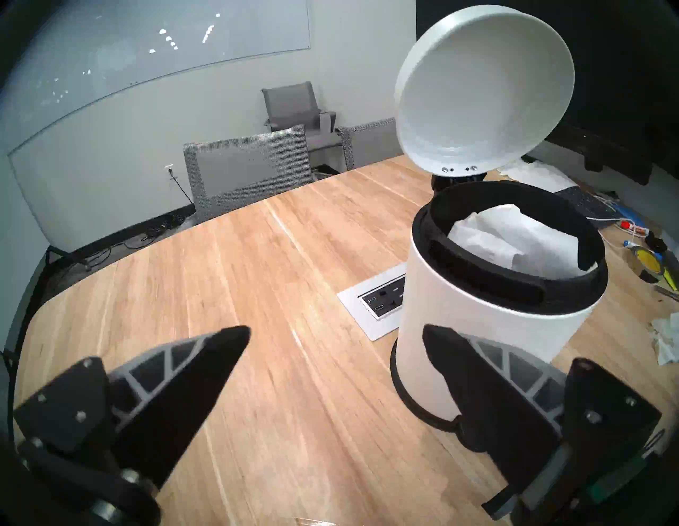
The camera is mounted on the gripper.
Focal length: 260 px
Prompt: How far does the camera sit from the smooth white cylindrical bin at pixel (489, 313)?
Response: 16.3 centimeters

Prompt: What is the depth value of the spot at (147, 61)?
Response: 154.4 centimeters

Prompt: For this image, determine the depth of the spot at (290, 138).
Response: 86.6 centimeters

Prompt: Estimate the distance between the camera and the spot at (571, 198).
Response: 65.3 centimeters

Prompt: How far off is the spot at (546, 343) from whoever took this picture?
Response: 16.1 centimeters

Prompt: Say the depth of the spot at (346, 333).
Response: 42.0 centimeters

